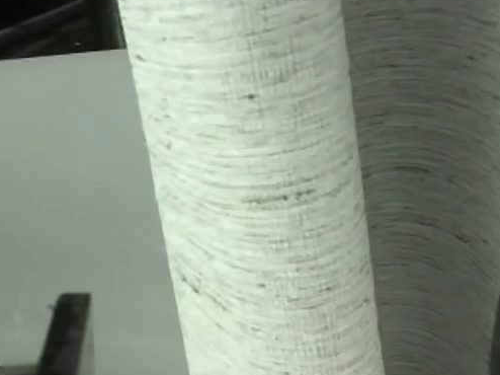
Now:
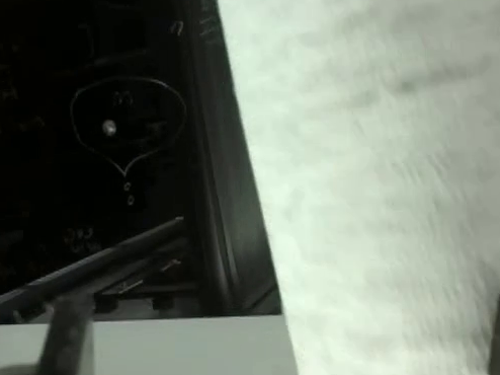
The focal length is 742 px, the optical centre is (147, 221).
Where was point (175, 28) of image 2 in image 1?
out of view
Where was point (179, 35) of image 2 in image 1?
out of view
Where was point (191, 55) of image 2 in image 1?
out of view
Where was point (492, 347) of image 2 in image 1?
on the gripper
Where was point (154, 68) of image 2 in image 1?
out of view
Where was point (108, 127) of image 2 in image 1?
out of view
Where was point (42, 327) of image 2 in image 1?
out of view
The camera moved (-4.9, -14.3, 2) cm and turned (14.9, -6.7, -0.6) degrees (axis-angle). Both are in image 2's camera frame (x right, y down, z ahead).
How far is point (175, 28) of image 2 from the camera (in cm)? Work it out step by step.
Same point in image 1: out of view, so can't triangulate
Depth: about 151.5 cm
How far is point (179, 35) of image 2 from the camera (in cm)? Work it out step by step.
Same point in image 1: out of view, so can't triangulate
Depth: about 151.5 cm
